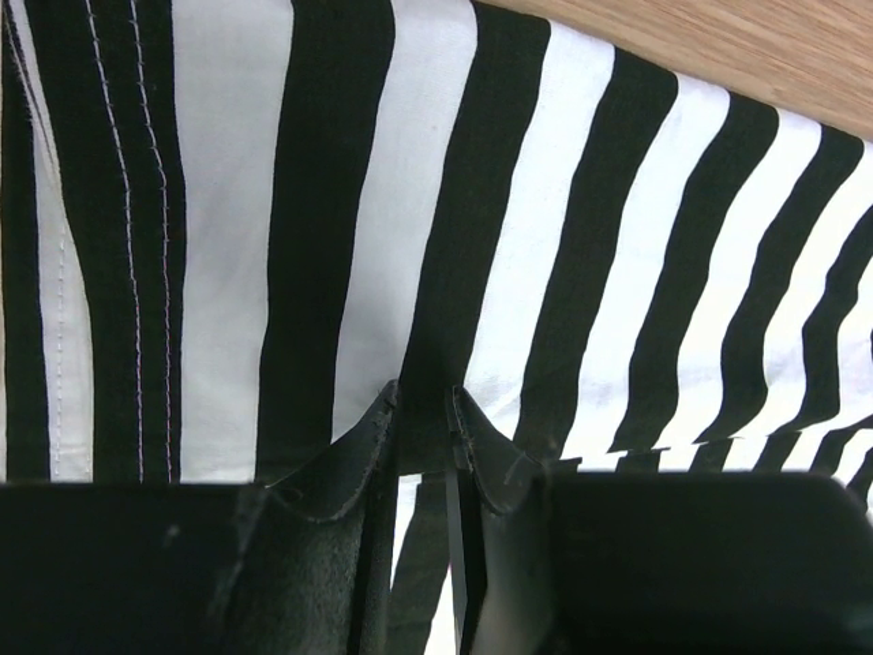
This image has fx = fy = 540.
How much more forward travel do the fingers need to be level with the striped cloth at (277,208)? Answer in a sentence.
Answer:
The approach depth from the fingertips to the striped cloth is about 1.4 cm.
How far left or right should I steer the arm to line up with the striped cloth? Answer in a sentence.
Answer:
Centering the tool tip on the striped cloth calls for a sideways translation of 3.2 cm left.
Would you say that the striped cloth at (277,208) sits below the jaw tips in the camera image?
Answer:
No.
